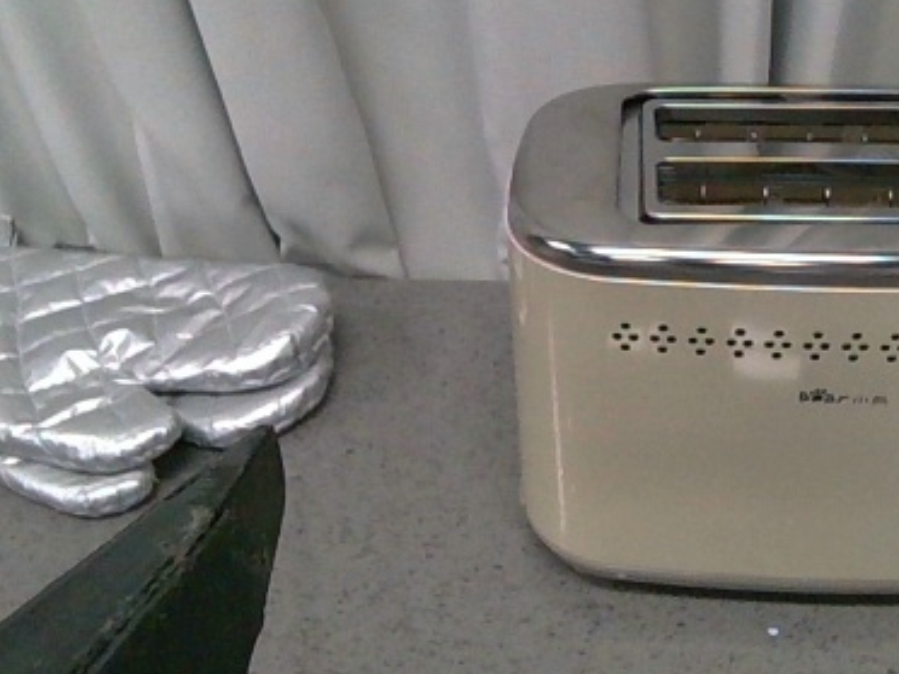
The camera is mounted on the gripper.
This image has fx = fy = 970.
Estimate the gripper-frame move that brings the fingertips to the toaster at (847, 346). right: 83 mm / down: 129 mm / forward: 192 mm
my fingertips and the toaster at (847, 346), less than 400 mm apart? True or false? true
